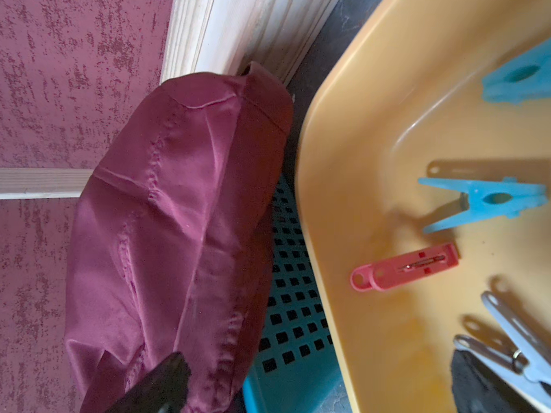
Which object has less sideways clearance from the picture's left border, the clothespin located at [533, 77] or the red clip?
=> The red clip.
Which direction should the red clip be nudged, right or left, to bring it sideways toward the clothespin in the picture?
=> Right.
